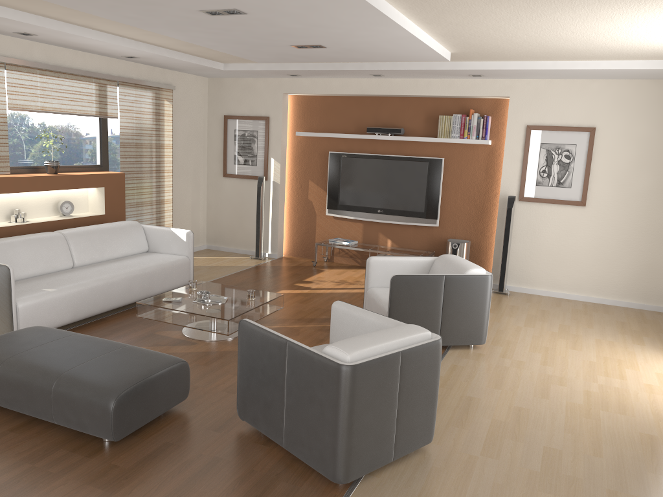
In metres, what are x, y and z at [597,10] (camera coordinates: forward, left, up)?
(3.67, -1.70, 1.53)

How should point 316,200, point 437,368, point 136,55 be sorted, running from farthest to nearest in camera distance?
1. point 316,200
2. point 136,55
3. point 437,368

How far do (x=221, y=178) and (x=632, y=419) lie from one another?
248 inches

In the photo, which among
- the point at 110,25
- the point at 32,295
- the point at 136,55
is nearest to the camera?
the point at 32,295

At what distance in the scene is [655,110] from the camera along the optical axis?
6.16m

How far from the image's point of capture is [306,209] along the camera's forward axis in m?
8.25

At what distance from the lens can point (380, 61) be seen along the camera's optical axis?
585 cm

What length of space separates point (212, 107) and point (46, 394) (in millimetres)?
5922

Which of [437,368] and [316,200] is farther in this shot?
[316,200]

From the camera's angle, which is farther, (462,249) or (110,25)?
(462,249)

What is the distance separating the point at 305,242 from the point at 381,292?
336 centimetres

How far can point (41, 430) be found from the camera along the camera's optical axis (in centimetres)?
324

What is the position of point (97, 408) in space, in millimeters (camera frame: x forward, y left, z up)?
(3012, 1228, -837)

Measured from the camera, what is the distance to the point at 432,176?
7373 mm

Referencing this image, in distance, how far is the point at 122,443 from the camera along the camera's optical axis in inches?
123

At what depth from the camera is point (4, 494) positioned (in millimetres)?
2650

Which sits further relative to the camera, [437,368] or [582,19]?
[582,19]

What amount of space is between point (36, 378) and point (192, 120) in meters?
5.52

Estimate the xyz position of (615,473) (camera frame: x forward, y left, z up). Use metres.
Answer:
(3.09, -1.53, -1.21)

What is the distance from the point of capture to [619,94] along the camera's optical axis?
6.27 m

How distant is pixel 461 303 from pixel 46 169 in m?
4.46

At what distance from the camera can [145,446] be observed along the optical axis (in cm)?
312

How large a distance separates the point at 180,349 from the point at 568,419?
9.41ft
